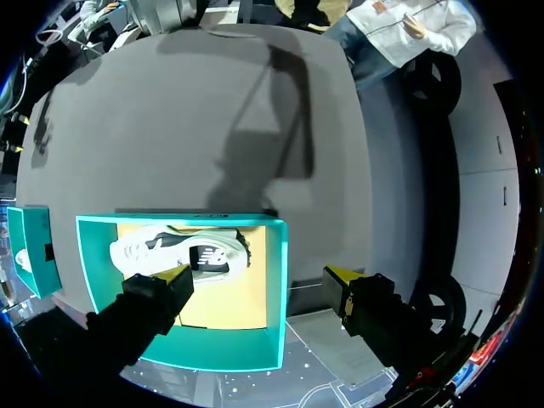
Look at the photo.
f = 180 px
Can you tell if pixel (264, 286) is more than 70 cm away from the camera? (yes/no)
No.
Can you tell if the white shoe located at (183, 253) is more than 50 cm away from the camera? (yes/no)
No.
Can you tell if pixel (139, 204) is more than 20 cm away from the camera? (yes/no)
Yes.
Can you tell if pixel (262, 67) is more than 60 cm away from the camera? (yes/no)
No.
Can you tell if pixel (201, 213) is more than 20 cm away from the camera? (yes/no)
Yes.
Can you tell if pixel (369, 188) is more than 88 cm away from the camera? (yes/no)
No.
